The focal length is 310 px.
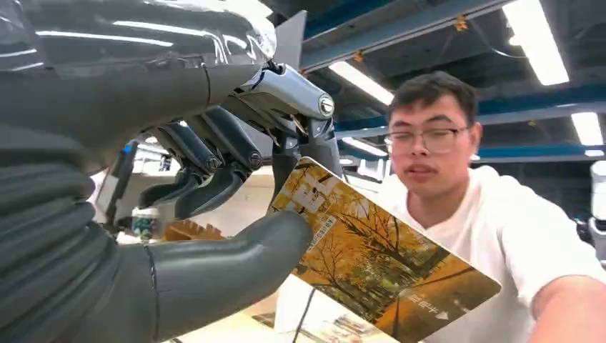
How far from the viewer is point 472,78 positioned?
3.208m

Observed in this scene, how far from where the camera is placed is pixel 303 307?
0.449 meters

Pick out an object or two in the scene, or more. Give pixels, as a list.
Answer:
- card [379,260]
